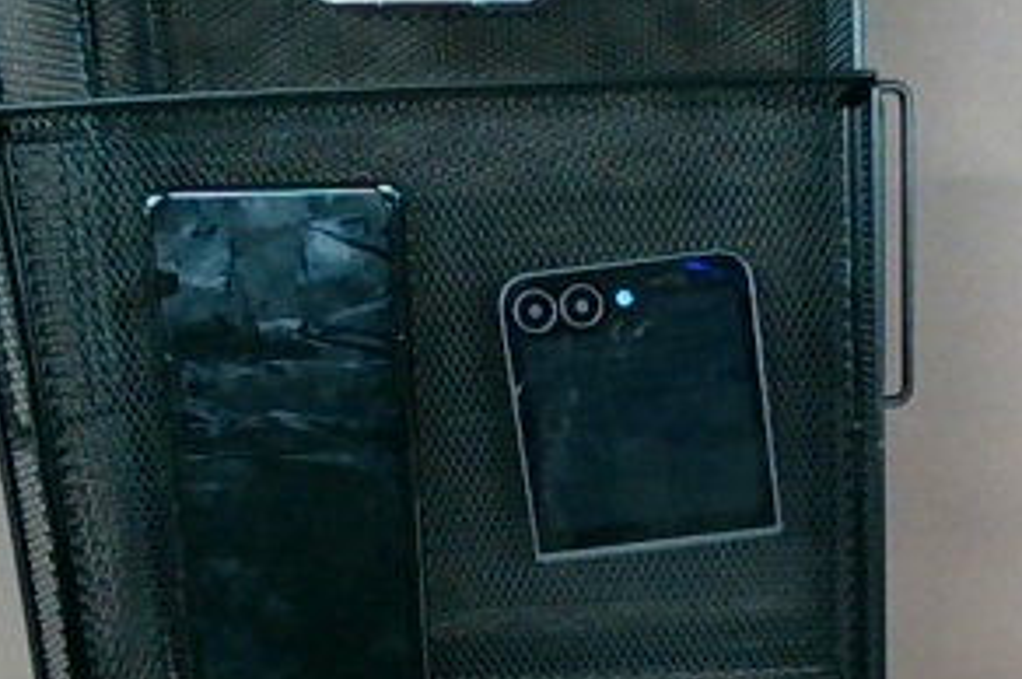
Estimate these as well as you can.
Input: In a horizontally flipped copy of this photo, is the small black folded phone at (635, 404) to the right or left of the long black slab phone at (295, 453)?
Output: Left.
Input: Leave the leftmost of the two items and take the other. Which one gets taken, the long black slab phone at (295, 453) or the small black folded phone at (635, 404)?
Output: The small black folded phone.
